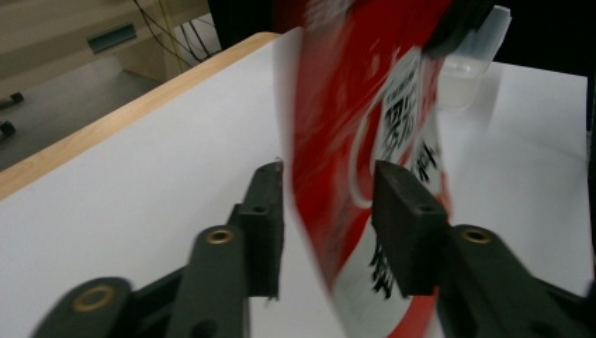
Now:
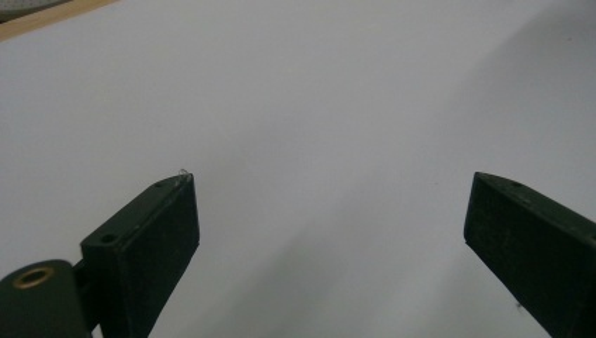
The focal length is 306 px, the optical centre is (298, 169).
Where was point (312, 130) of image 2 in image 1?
hidden
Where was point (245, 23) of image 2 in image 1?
[156, 182]
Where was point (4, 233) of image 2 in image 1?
out of view
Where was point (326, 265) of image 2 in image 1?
out of view
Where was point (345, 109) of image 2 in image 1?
hidden
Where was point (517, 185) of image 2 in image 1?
on the gripper
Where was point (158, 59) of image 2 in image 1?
[78, 238]
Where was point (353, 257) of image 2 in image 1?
out of view
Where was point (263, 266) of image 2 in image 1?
out of view
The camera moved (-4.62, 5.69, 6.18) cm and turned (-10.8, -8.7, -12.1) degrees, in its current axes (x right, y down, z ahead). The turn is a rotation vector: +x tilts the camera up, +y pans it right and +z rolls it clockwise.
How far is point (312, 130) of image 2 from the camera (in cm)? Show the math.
Match in image 1: hidden, so can't triangulate
Depth ≈ 19.6 cm
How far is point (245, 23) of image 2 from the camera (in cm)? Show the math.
Match in image 1: (156, 182)
Lens distortion: small
Corrected for the turn = (156, 182) rotated by (10.8, 8.7, 12.1) degrees = (213, 101)
Disparity in y = 101 − 23 = 78 px
Pixels from centre = 101 − 169 = -68 px
Depth = (focal length × move down − pixels from centre × move ahead) / disparity = (306 × 5.69 − (-68) × 6.18) / 78 = (1741.14 − (-420.24)) / 78 = 2161.38 / 78 = 27.7 cm
